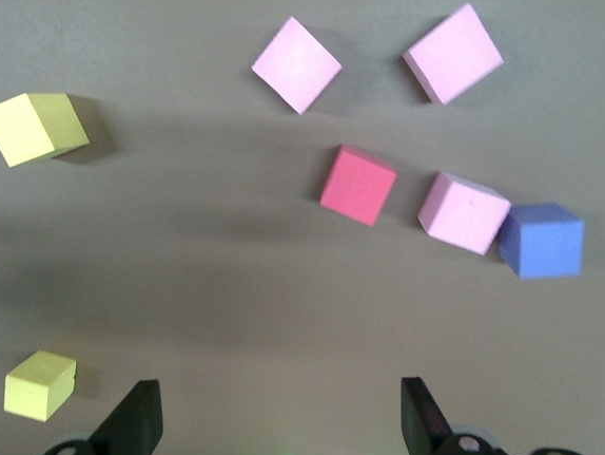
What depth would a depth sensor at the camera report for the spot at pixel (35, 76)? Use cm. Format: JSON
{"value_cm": 47.2}

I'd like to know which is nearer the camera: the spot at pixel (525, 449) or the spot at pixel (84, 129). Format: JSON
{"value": "spot at pixel (84, 129)"}

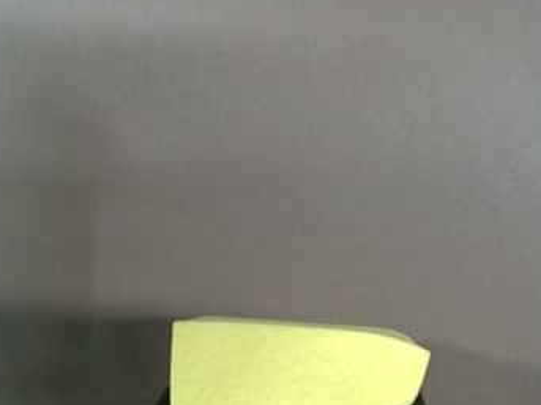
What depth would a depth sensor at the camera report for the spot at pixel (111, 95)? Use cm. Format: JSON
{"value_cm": 27.2}

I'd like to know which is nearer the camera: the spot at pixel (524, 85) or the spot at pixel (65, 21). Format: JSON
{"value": "spot at pixel (524, 85)"}

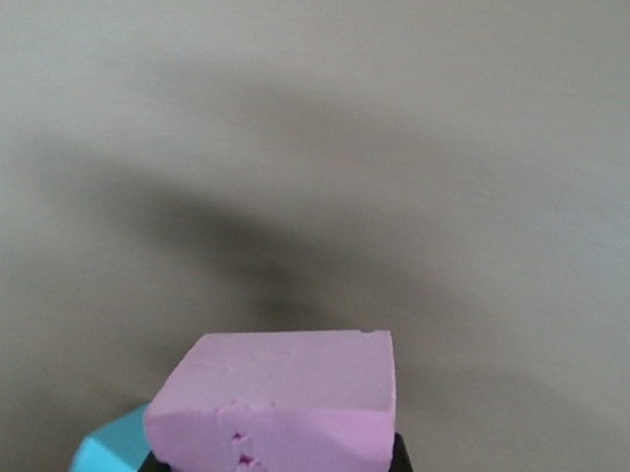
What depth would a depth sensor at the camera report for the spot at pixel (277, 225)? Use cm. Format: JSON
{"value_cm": 30.9}

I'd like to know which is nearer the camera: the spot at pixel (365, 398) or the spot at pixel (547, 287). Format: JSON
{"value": "spot at pixel (365, 398)"}

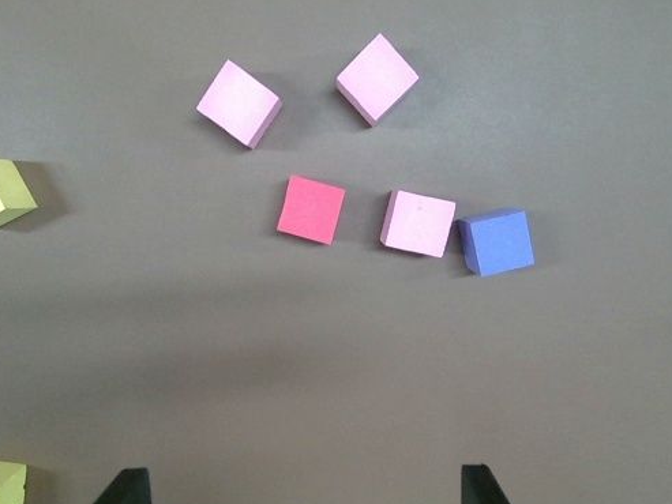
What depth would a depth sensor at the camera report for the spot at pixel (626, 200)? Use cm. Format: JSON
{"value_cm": 60.8}

